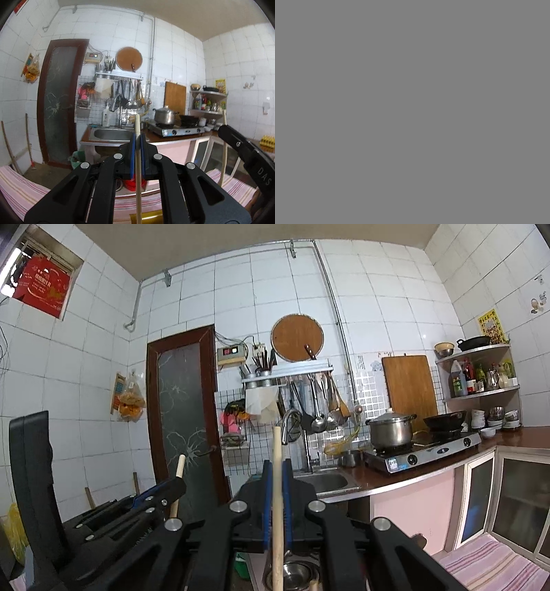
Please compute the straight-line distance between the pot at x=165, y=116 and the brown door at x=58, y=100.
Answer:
1.327m.
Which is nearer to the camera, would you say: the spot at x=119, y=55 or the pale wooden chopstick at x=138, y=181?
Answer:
The pale wooden chopstick at x=138, y=181.
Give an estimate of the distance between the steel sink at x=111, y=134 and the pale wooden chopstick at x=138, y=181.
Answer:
0.930m.
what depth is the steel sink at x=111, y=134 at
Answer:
0.979m.
